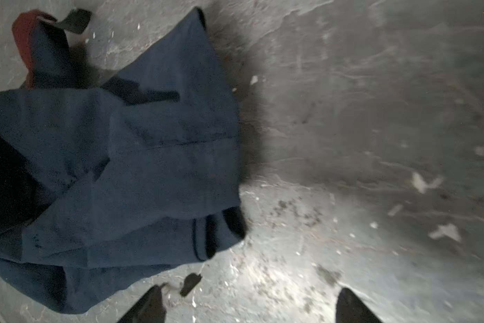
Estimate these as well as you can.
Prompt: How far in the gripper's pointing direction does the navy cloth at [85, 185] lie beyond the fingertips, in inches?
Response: Approximately 4.2 inches.

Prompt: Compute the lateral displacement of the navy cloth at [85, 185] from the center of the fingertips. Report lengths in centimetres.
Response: Close to 13.9 centimetres left.

